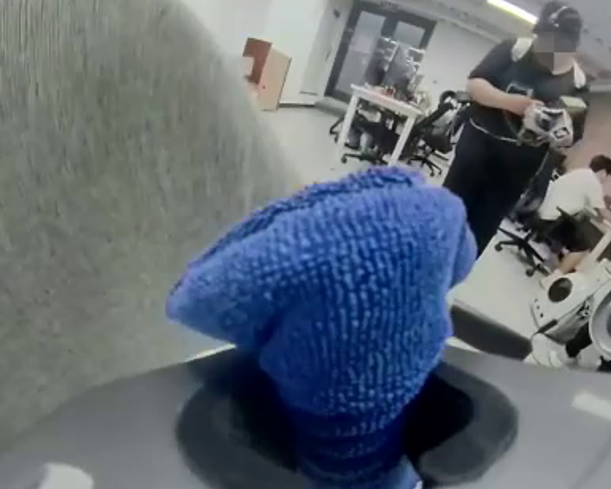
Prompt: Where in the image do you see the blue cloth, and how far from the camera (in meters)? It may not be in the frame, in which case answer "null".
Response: [334, 291], 0.066 meters

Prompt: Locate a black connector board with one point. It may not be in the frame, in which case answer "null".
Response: null

